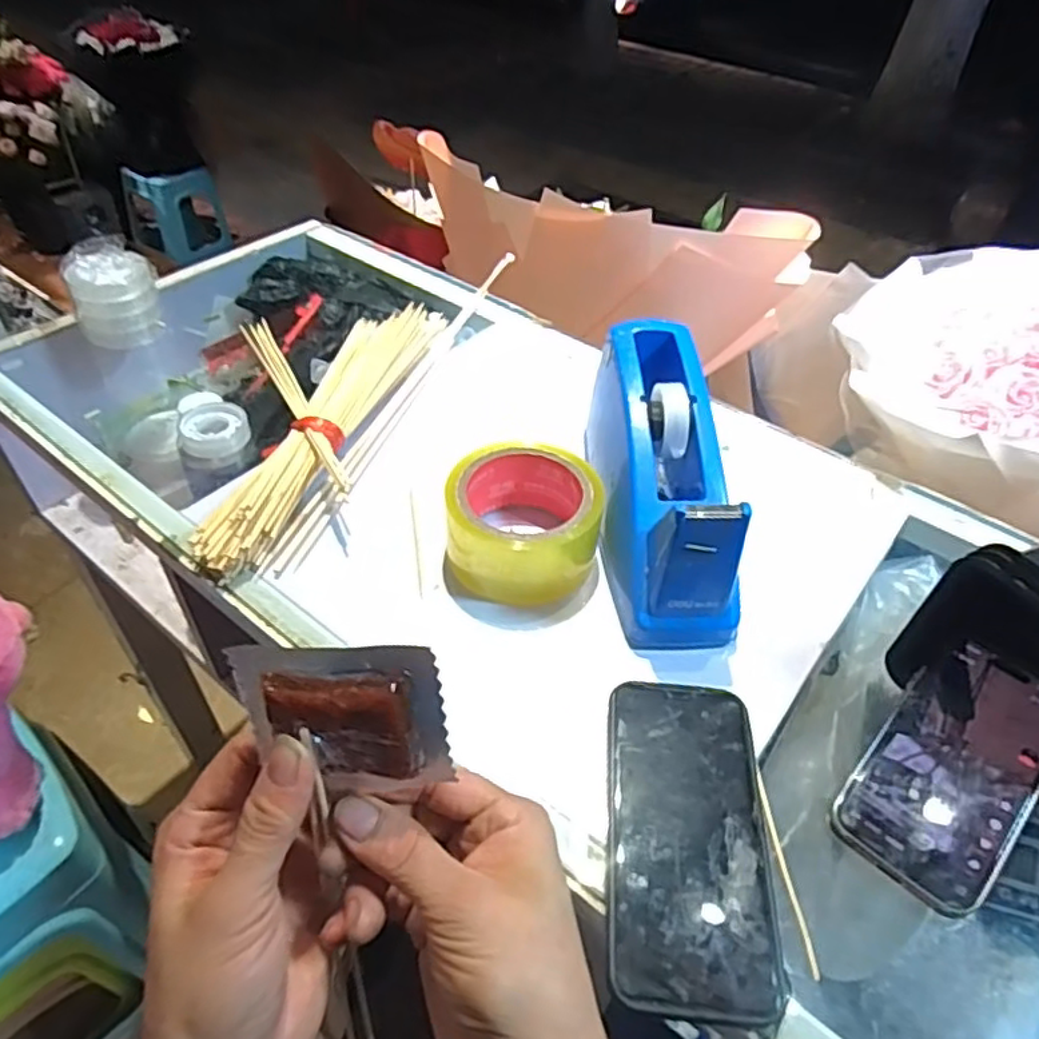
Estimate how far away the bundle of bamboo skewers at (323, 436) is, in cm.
59.2
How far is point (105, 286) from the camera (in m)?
0.633
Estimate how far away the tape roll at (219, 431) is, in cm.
57.9
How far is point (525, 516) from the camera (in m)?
0.461
